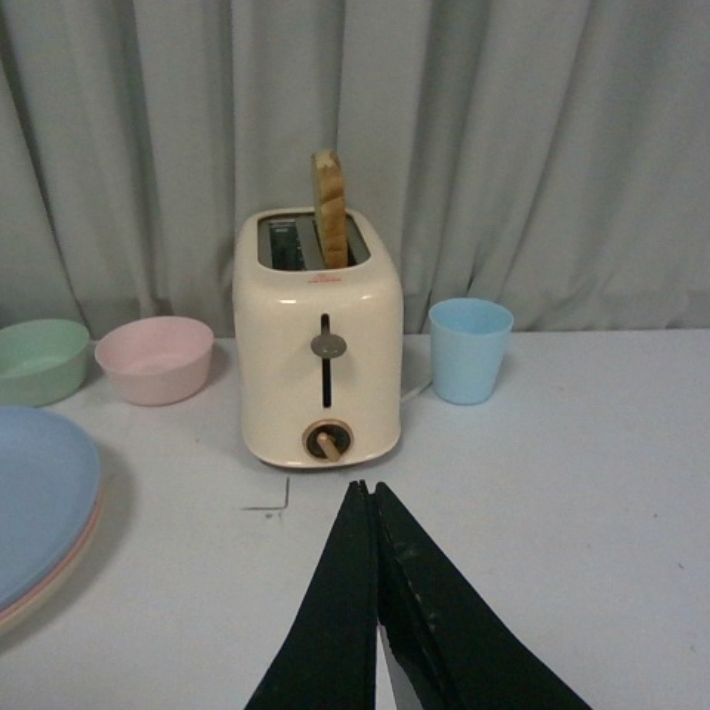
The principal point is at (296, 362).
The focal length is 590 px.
Q1. xyz of the cream toaster relative to the camera, in mm, axes x forward, y left, z up.
A1. 411, -14, 23

